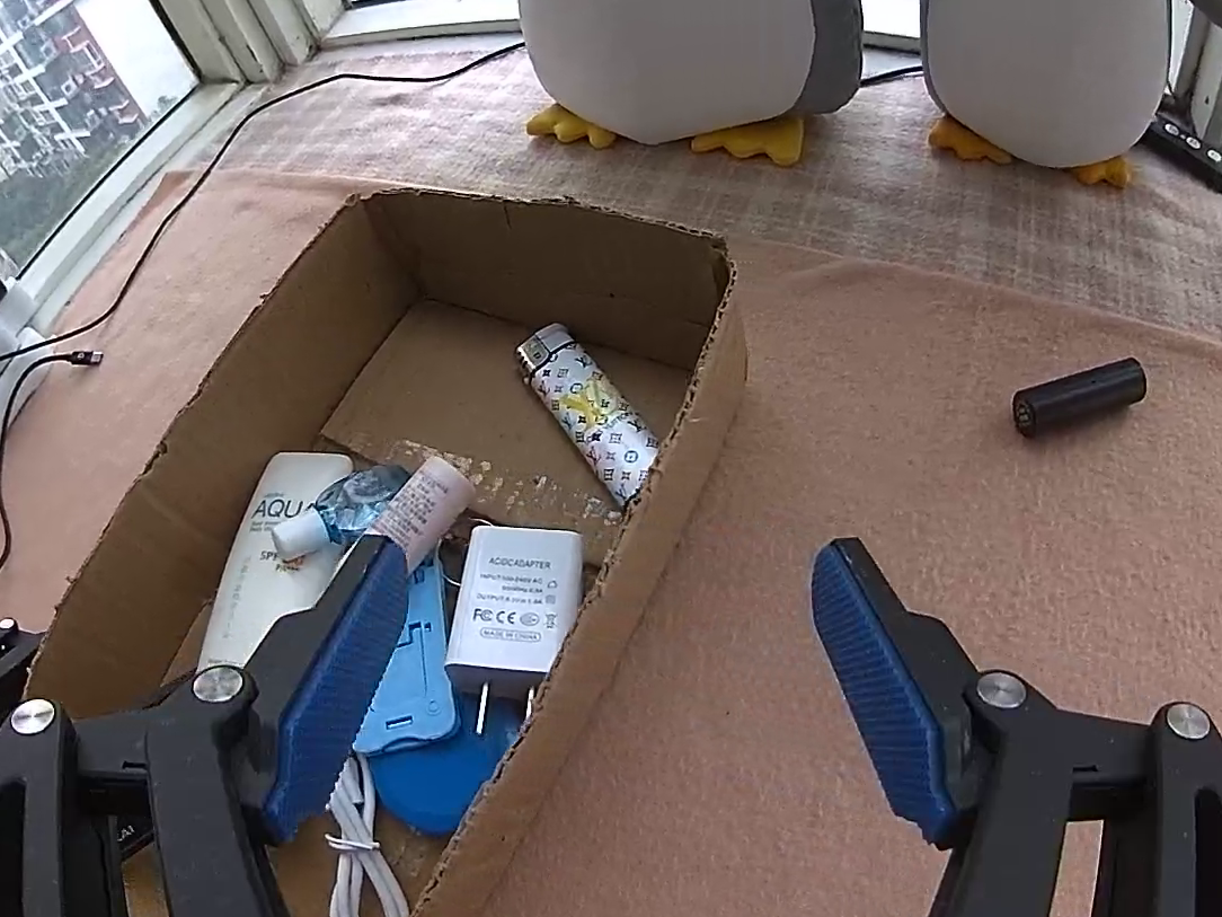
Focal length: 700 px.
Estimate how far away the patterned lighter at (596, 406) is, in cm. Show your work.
Physical span: about 2.3 cm
Edge pixels: (564, 432), (617, 390)
Apparent span = sqrt((617 - 564)^2 + (432 - 390)^2) = 68 px
Depth = focal length * physical span / apparent span = 700 * 2.3 / 68 = 23.7 cm
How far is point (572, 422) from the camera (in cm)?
23.2
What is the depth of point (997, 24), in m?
0.233
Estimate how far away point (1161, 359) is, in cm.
20.5
